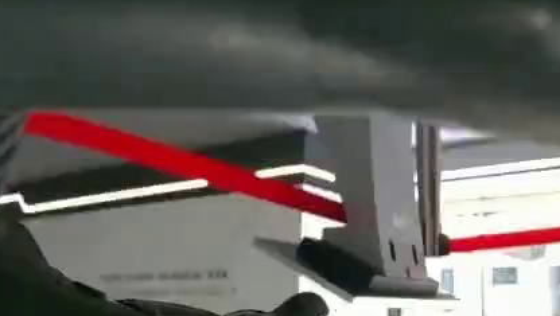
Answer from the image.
Determine whether the spot at pixel column 117, row 265 is located at a distance greater than 7.1 m from the camera. Return JSON.
Answer: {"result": false}
How far is the spot at pixel column 349, row 230 from the spot at pixel column 242, row 265? Report lengths in m. Return JSON.
Answer: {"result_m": 2.15}
What is the distance between the camera and the spot at pixel column 349, row 230? Report lengths in m. Return JSON.
Answer: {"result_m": 1.30}
how far away is the spot at pixel column 59, row 187 from the camera in this shot
Report lengths in m. Return JSON.
Answer: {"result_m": 4.62}
